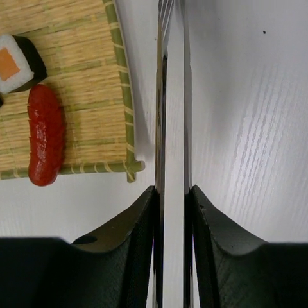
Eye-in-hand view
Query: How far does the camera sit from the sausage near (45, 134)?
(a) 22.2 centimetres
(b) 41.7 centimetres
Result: a
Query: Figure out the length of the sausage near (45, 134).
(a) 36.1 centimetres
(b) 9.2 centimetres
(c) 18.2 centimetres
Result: b
